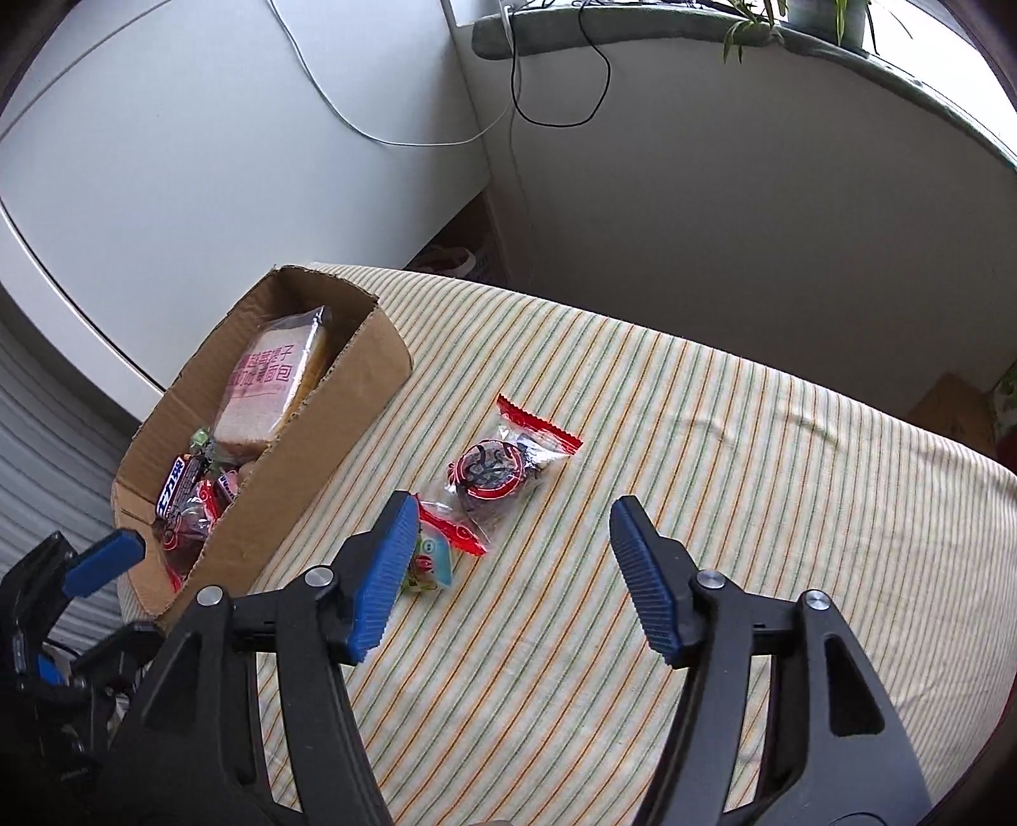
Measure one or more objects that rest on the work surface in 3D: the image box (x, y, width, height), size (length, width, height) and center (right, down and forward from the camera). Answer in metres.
1. red clear snack package: [421, 395, 161, 160], [0.079, 0.048, 0.029], [-0.005, 0.033, 0.197] m

